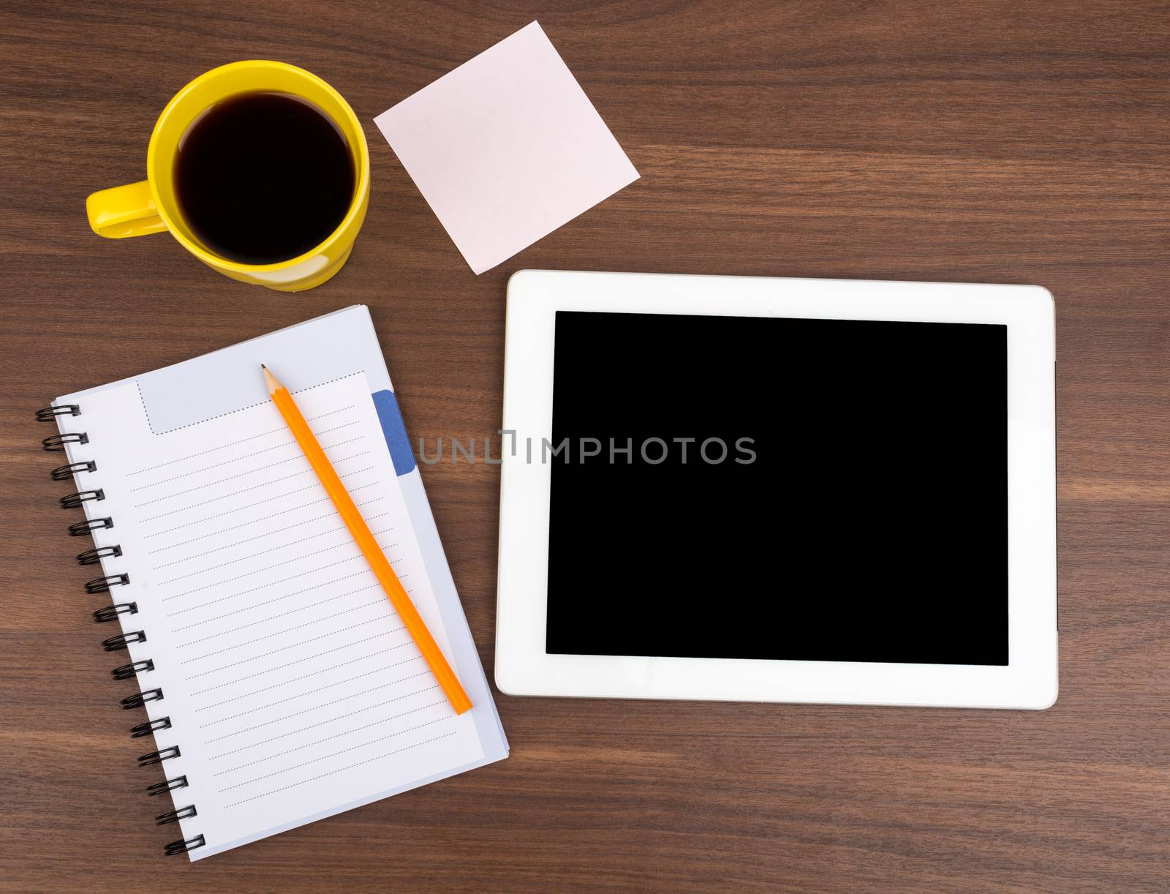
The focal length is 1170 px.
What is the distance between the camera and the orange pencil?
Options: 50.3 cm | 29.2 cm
50.3 cm
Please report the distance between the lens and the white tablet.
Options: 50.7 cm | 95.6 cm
50.7 cm
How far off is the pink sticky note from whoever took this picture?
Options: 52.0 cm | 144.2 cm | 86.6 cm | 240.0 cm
52.0 cm
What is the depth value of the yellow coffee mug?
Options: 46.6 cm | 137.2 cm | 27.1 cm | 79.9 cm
46.6 cm
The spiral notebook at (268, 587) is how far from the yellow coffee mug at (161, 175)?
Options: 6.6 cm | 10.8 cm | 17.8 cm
17.8 cm
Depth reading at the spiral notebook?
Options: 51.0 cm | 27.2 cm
51.0 cm
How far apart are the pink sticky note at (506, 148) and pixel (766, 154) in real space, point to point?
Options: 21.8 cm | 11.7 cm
11.7 cm
